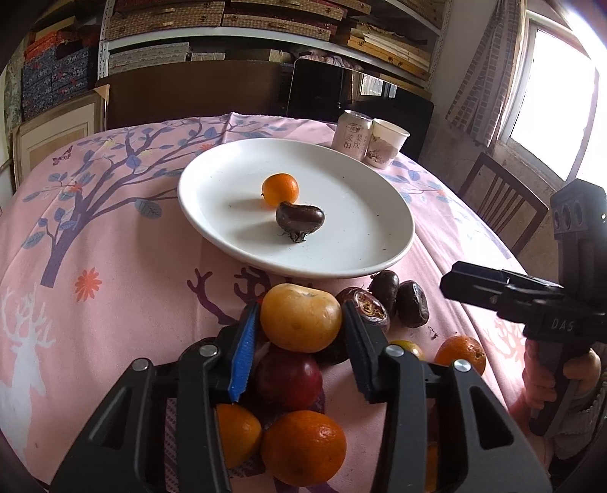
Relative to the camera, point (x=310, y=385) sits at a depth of 10.7 centimeters.
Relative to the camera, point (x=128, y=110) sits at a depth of 68.7 centimeters.
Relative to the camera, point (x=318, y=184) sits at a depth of 30.3 centimeters.
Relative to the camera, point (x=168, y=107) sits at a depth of 78.2 centimeters.
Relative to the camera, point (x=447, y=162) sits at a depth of 124.8 centimeters.
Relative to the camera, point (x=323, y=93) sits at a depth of 93.8 centimeters.
